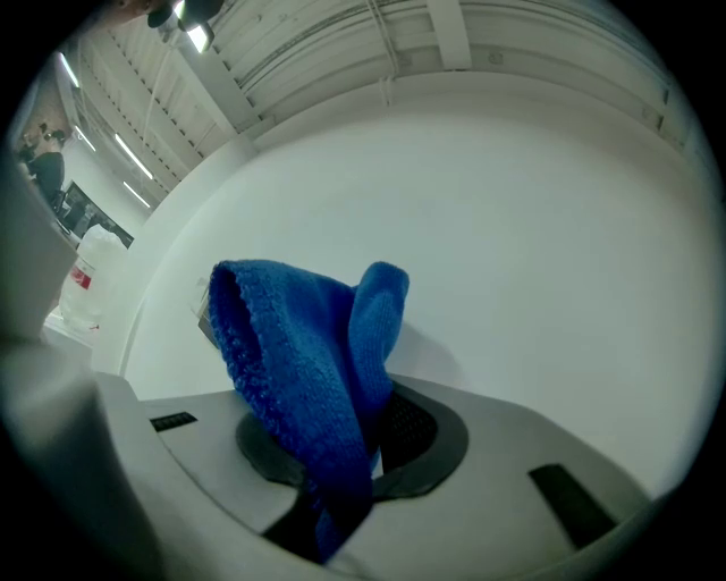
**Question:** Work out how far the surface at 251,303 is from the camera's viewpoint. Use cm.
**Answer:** ~5.5 cm

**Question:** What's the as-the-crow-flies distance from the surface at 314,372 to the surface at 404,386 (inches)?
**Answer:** ~1.8 in

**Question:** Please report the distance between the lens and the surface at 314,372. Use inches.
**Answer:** ~2.3 in

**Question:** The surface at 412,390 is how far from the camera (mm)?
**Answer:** ~72 mm

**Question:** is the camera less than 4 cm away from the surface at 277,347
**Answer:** no

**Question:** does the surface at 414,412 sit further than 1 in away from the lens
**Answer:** yes

